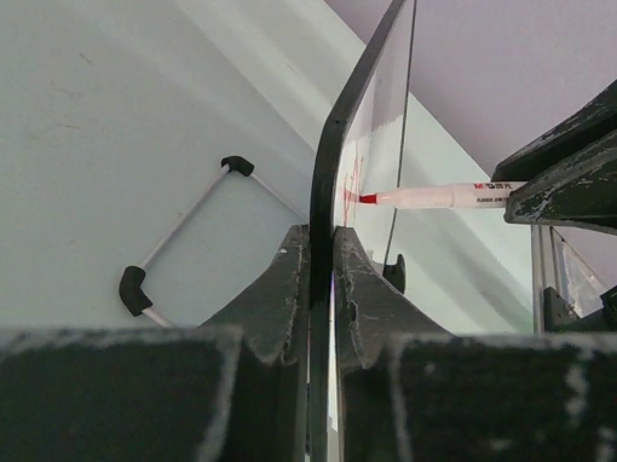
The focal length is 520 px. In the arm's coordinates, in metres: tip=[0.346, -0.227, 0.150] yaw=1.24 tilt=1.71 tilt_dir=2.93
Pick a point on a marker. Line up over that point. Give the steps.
Marker: at (457, 195)
Going straight down, the gripper lands at: (107, 425)
Gap right in the image ≈ 0.053 m
Gap up in the image ≈ 0.043 m
Image right, in the arm's axes = (cos(yaw), sin(yaw)) = (cos(1.24), sin(1.24)) = (0.325, 0.946)
Image up, in the arm's axes = (-sin(yaw), cos(yaw)) = (-0.946, 0.325)
Move = gap right · image right + gap up · image up = 0.053 · (0.325, 0.946) + 0.043 · (-0.946, 0.325) = (-0.023, 0.064) m
Target = tip + move = (0.346, -0.227) + (-0.023, 0.064) = (0.323, -0.163) m
Length of the move = √((-0.023)² + 0.064²) = 0.068 m
Already lined up (within 0.02 m)? 0.068 ≥ 0.02, so no
